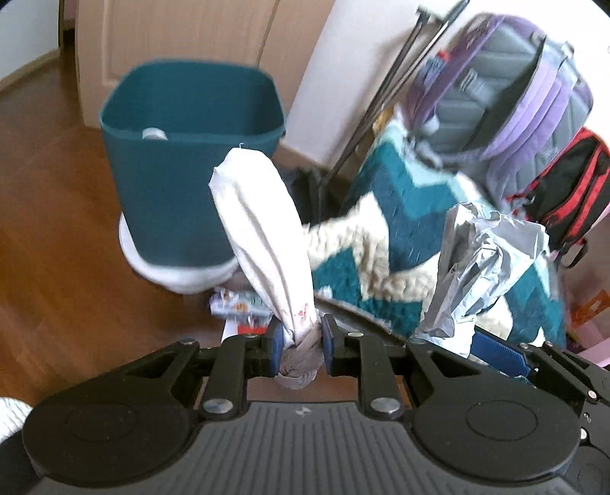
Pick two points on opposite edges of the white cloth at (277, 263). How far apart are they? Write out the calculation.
Actual size ≈ 3.3 cm
Edge pixels: (246, 275), (307, 253)
Apparent size = √((307 − 246)² + (275 − 253)²) = 65 px
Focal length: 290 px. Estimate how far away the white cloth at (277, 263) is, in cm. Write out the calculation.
Distance from the camera = focal length × actual size ÷ apparent size = 290 × 3.3 ÷ 65 = 14.7 cm
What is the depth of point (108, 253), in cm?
59.7
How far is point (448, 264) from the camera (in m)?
0.143
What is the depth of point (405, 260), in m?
0.378
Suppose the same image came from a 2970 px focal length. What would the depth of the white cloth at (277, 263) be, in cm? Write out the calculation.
Distance from the camera = focal length × actual size ÷ apparent size = 2970 × 3.3 ÷ 65 = 150.8 cm
